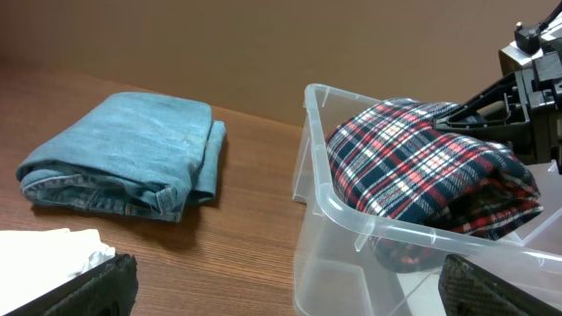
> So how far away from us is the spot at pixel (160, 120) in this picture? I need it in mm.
427
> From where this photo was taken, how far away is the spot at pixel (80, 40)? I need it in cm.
57.1
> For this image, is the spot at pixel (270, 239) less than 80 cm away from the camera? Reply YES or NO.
YES
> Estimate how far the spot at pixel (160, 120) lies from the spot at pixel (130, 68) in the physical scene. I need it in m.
0.232
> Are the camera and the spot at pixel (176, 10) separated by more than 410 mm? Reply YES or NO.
YES
